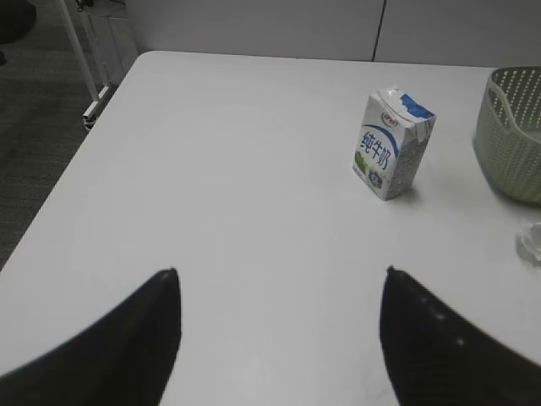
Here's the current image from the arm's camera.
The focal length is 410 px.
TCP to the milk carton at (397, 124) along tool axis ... 32 cm
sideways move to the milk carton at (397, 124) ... Right: 12 cm
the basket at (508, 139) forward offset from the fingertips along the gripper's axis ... 33 cm
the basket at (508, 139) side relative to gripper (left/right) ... Right
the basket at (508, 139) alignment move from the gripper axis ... Right: 24 cm, down: 3 cm
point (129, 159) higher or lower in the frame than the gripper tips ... Higher
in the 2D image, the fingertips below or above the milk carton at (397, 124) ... Below
